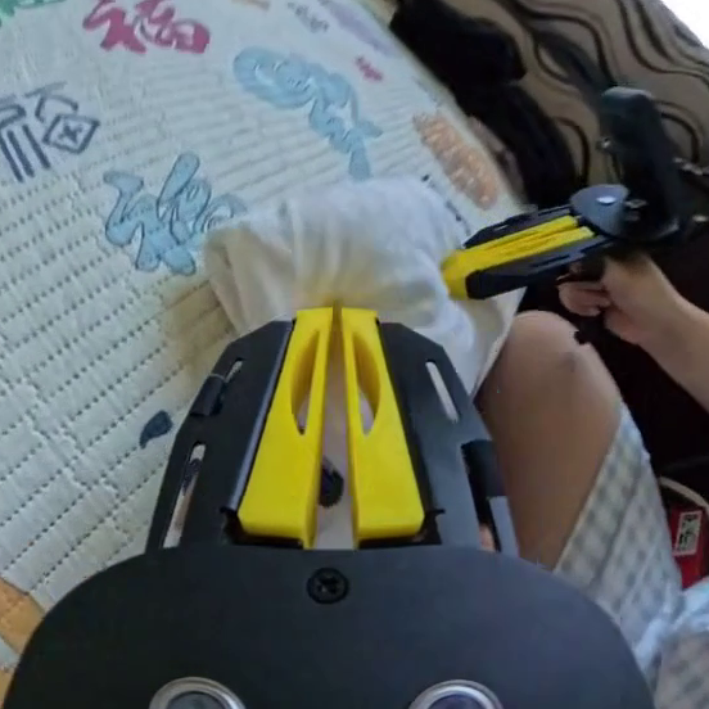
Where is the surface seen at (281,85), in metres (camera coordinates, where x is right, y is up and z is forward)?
(-0.061, 0.226, 0.246)

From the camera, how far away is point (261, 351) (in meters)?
0.100

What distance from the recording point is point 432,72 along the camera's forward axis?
533 mm

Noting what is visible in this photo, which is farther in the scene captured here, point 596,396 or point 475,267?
point 596,396

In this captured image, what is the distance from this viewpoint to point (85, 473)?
11.5cm

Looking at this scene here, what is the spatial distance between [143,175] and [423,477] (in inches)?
7.61

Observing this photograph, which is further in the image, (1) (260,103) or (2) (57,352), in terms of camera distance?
(1) (260,103)

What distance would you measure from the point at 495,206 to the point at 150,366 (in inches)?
17.56

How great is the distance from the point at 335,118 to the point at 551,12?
781mm

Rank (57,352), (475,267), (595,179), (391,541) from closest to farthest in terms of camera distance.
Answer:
(391,541)
(57,352)
(475,267)
(595,179)

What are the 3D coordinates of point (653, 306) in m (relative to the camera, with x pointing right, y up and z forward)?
(0.197, 0.024, 0.189)

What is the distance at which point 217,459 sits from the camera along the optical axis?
2.89 inches

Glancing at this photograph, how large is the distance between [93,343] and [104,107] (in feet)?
0.476

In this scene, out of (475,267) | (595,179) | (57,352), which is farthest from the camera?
(595,179)

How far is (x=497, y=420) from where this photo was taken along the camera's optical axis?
322 mm

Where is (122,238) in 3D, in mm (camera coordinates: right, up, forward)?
(-112, 53, 145)

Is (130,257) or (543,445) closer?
(130,257)

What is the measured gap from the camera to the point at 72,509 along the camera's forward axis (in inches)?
4.25

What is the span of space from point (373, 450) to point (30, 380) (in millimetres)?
136

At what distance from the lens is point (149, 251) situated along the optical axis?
0.152 metres

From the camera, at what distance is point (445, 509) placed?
67 millimetres

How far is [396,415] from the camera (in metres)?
0.084

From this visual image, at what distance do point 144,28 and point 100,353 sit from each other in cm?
25.5
